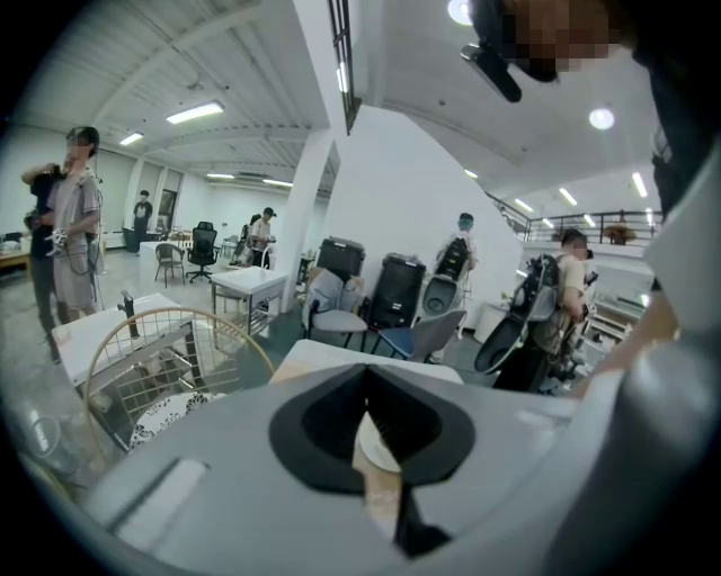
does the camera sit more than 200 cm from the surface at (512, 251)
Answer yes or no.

Yes.

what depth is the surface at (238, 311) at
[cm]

Depth: 189.5 cm.

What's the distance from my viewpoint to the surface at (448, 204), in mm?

Approximately 2624 mm.

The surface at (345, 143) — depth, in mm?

I'd say 2288 mm.

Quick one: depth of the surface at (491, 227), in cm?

Depth: 271.4 cm.

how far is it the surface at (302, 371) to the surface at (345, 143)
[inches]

roughly 121.9 in

